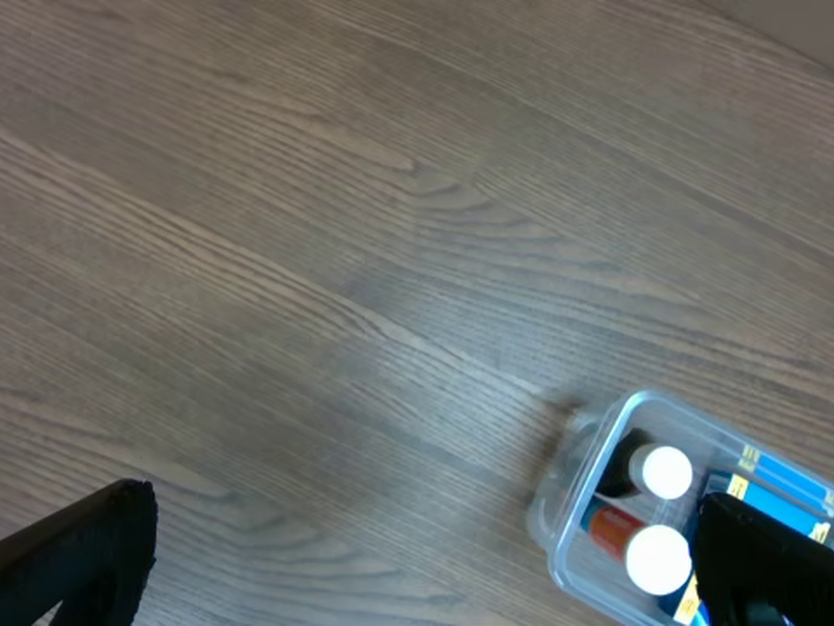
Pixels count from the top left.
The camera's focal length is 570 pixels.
[INFO] distance from fingertips to the white cap at [666, 472] (cm): 27.1
